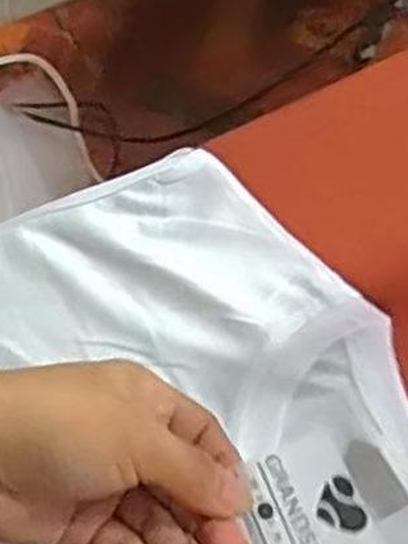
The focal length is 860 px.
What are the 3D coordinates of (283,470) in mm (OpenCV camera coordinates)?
(33, 83, 385)

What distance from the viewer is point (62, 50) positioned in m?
1.49

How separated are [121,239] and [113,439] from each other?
14.4cm

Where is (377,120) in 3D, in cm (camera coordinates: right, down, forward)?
(9.5, -8.4, 48.5)

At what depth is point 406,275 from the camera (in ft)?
1.55

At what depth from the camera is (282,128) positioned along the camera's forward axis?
0.48 meters

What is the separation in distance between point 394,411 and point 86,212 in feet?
0.60

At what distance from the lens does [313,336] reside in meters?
0.45

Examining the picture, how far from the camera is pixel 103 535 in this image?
376 millimetres

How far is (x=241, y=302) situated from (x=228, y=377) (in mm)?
39

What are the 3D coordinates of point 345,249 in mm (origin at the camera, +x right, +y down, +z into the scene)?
(75, -13, 473)

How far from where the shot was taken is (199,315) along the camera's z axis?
1.472ft

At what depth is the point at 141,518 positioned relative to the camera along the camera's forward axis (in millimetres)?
378

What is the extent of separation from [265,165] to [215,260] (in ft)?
0.20

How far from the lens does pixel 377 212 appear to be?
479 mm

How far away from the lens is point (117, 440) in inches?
13.15

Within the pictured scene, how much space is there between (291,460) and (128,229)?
0.14m

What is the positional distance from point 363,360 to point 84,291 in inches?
5.69
